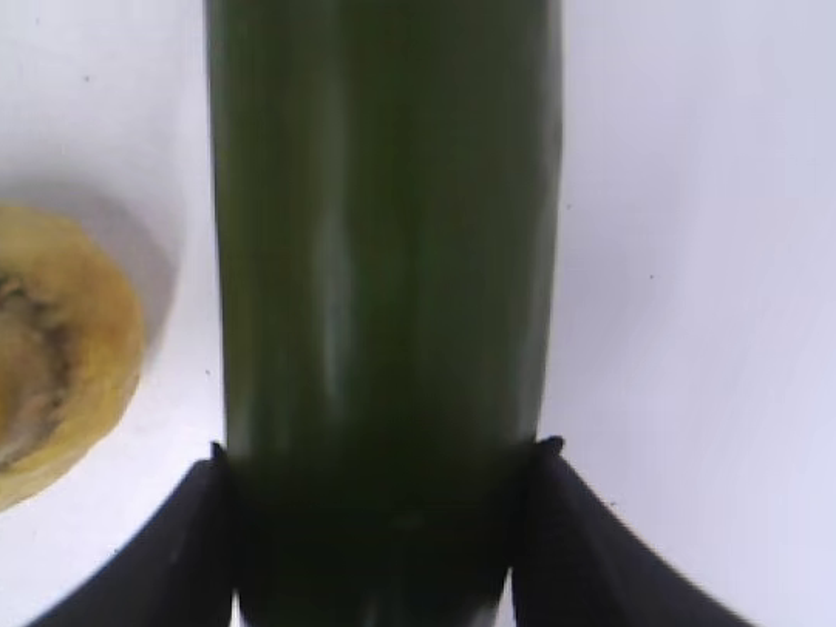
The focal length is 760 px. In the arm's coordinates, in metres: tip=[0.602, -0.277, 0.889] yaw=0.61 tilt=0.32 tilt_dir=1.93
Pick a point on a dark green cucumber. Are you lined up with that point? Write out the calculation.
Dark green cucumber: at (387, 130)
Where the gripper would land: (374, 501)
Error right in the picture ~ -0.002 m
Error up in the picture ~ 0.054 m
Picture right, in the arm's axes = (cos(yaw), sin(yaw)) = (cos(0.61), sin(0.61)) = (0.820, 0.573)
Picture up, in the arm's axes = (-sin(yaw), cos(yaw)) = (-0.573, 0.820)
Move = error right * picture right + error up * picture up = -0.002 * (0.820, 0.573) + 0.054 * (-0.573, 0.820) = (-0.033, 0.043) m
Target = tip + move = (0.602, -0.277) + (-0.033, 0.043) = (0.569, -0.234) m
Distance to move = sqrt((-0.033)**2 + 0.043**2) = 0.054 m
Lined up (within 0.02 m)? 0.054 >= 0.02, so no
